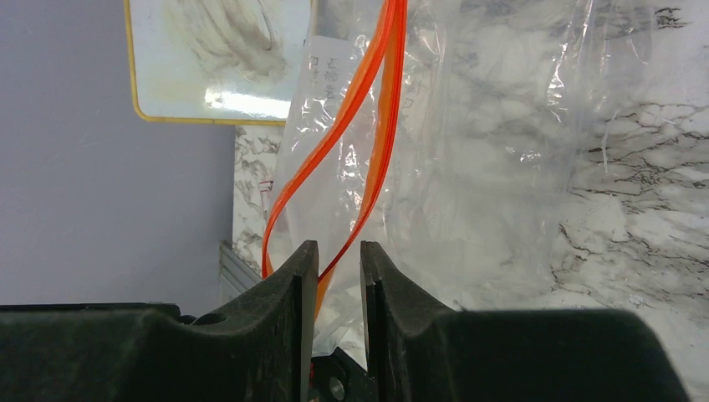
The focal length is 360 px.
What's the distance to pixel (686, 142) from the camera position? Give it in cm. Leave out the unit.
20.2
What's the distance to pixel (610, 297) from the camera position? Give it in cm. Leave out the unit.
23.8
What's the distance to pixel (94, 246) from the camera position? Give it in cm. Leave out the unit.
56.0
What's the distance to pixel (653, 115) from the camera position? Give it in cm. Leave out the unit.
21.1
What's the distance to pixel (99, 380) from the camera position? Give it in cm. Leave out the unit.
3.0
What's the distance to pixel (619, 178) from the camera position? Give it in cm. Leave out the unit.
22.6
